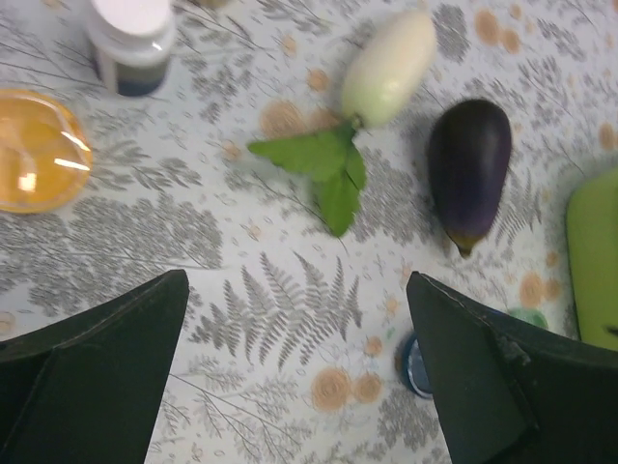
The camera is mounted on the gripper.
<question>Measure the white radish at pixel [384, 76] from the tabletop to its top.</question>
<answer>2.1in</answer>
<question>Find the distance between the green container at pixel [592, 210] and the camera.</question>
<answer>17.5in</answer>
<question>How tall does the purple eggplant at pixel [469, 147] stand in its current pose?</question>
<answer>2.8in</answer>
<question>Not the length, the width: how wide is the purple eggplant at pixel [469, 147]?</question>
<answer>2.6in</answer>
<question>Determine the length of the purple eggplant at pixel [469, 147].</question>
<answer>5.8in</answer>
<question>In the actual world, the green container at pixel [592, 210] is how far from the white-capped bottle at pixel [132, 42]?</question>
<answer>19.9in</answer>
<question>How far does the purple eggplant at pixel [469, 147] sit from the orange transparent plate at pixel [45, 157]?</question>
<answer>12.8in</answer>
